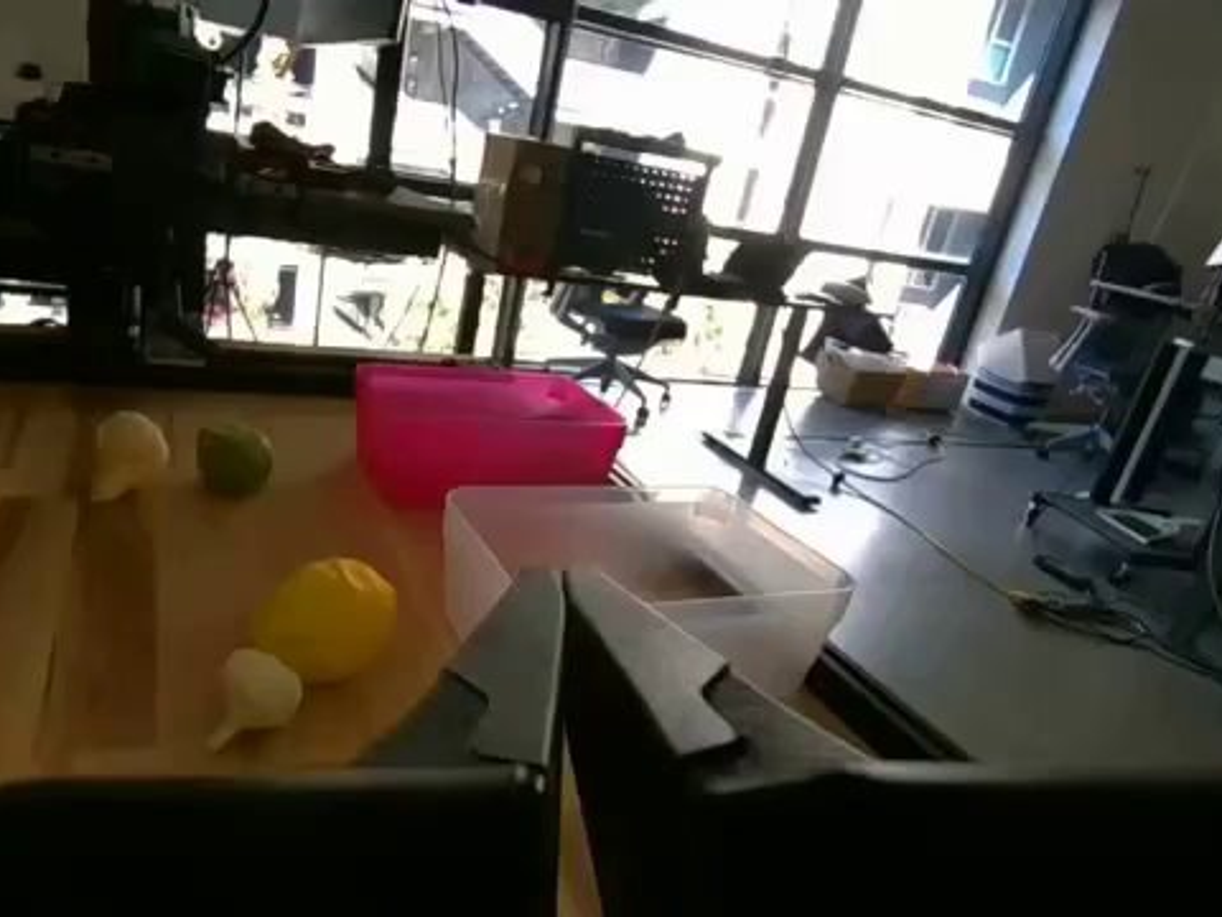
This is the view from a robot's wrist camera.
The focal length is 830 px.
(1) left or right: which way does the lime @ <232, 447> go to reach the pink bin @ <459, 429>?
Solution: Right.
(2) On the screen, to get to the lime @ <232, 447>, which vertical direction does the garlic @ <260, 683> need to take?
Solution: Up.
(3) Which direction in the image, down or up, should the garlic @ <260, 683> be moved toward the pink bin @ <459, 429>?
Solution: Up.
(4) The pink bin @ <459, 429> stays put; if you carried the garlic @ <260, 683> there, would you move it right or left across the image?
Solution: Right.
